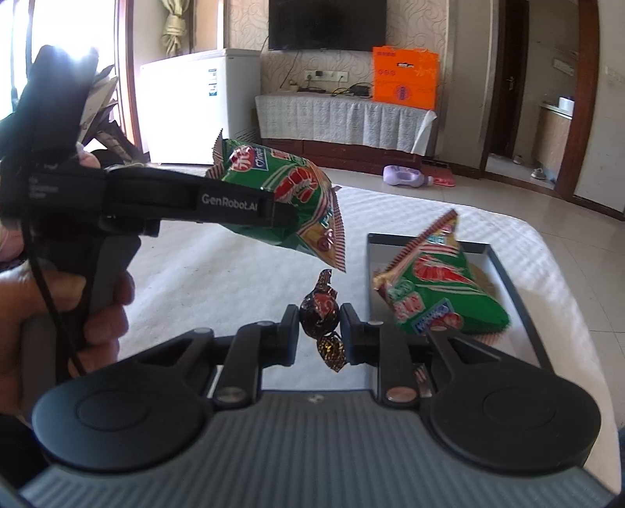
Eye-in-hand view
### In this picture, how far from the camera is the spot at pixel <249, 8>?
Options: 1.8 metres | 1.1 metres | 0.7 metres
1.8 metres

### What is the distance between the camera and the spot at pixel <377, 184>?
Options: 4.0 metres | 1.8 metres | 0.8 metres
1.8 metres

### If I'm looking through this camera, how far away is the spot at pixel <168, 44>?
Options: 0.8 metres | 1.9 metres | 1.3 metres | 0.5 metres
1.9 metres

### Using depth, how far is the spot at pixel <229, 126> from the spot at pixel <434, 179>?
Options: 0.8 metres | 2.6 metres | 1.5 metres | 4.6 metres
1.5 metres

